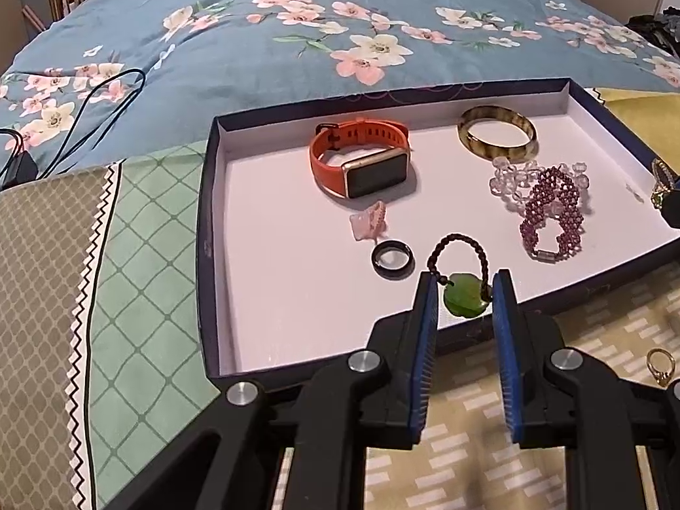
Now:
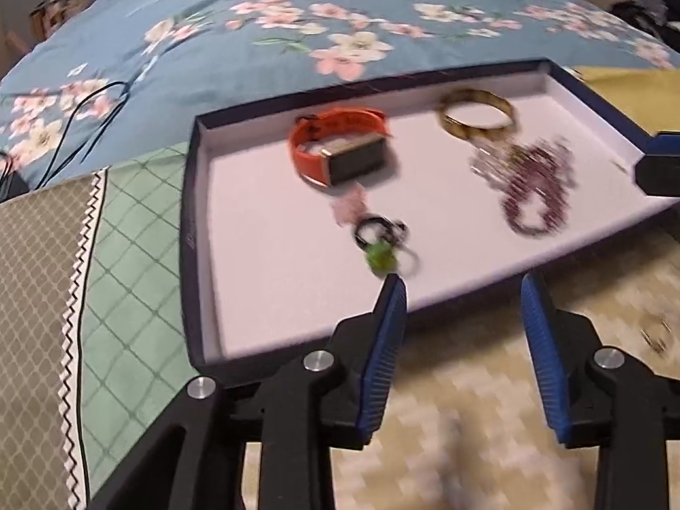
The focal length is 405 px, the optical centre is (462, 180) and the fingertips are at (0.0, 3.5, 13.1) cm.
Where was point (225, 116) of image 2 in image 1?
[244, 118]
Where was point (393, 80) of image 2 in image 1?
[416, 93]
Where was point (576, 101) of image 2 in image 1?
[596, 124]
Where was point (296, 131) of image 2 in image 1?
[316, 140]
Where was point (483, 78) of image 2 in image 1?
[505, 95]
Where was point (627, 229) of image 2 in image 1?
[639, 259]
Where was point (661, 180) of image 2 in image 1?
out of view
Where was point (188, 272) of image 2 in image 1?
[205, 278]
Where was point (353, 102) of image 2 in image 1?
[374, 113]
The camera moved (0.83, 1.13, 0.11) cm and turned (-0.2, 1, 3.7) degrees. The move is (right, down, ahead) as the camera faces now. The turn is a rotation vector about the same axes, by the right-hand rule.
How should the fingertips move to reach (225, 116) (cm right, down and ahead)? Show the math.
In image 1: (244, 118)
Lens distortion: too large to triangulate
Depth by eye ≈ 24.6 cm
Right of the camera ≈ -16.7 cm
Down from the camera ≈ -4.5 cm
From the fingertips = (right, down, depth) - fingertips = (-16.7, -4.5, 24.6) - (0.0, 3.5, 13.1) = (-16.7, -8.0, 11.5) cm
Between the fingers? no
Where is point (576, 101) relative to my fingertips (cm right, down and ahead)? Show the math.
In image 1: (596, 124)
Lens distortion: small
Without the rotation = (596, 124) rotated by (0.2, -1, -3.7) degrees = (584, 115)
Parallax in y = 115 - 101 = 14 px
Pixels from centre = 115 - 180 = -65 px
Depth = (focal length × move down - pixels from centre × move ahead) / parallax = (405 × 1.13 - (-65) × 0.11) / 14 = (457.65 - (-7.15)) / 14 = 464.8 / 14 = 33.2 cm
Right of the camera ≈ 9.8 cm
Down from the camera ≈ -6.8 cm
From the fingertips = (right, down, depth) - fingertips = (9.8, -6.8, 33.2) - (0.0, 3.5, 13.1) = (9.8, -10.3, 20.1) cm
Between the fingers? no
